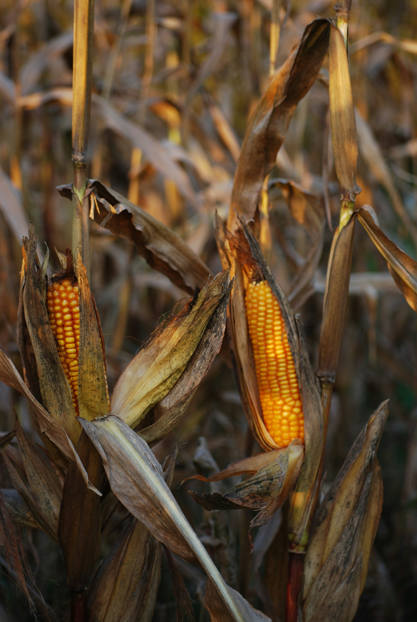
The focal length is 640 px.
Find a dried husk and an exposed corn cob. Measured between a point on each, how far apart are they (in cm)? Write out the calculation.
Dried husk: pixel (245, 369), depth ≈ 61.5 cm
Exposed corn cob: pixel (274, 366), depth ≈ 60.2 cm
Gap in the image plane ≈ 2.6 cm
Depth gap = 61.5 - 60.2 = 1.3 cm
Total distance = √(gap in the image plane² + depth gap²) = √(2.6² + 1.3²) = 2.9 cm
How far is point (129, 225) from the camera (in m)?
0.65
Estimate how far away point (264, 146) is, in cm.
66.9
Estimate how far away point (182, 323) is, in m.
0.56
